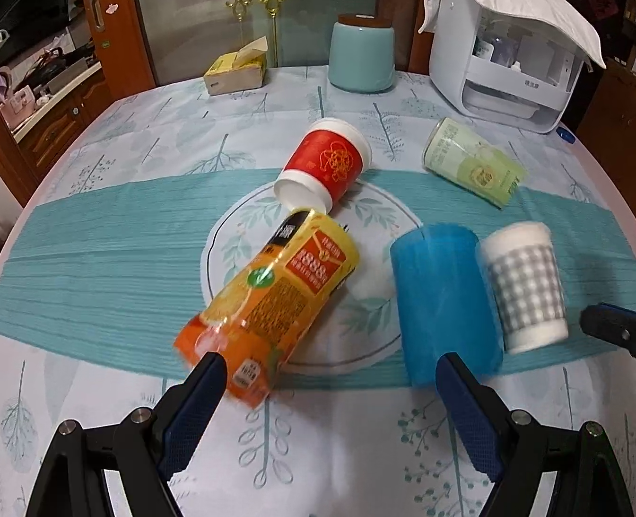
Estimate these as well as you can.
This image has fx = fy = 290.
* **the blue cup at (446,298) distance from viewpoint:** 15.8 cm.
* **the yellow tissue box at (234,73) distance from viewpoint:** 41.8 cm.
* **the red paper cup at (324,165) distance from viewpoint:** 22.9 cm.
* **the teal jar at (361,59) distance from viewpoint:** 37.8 cm.
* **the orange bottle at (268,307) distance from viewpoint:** 15.4 cm.
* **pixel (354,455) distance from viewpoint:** 15.4 cm.
